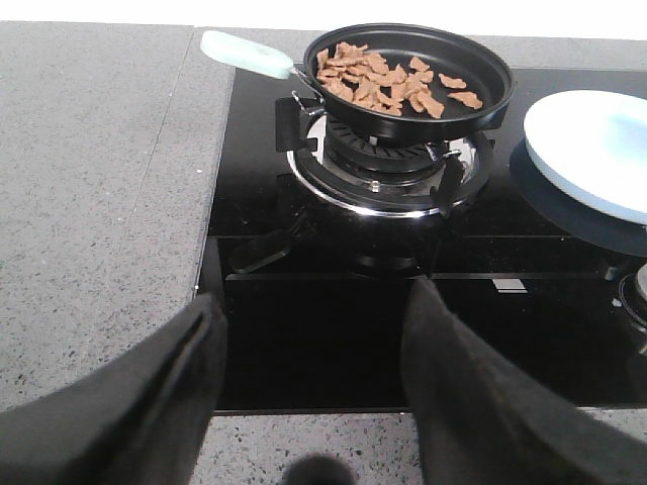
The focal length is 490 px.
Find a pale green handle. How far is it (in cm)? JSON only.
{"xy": [229, 50], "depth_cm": 32.8}
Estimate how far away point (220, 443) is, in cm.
26.3
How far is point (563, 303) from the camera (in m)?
0.336
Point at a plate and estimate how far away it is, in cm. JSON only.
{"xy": [584, 135], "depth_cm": 47.1}
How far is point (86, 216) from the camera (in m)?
0.380
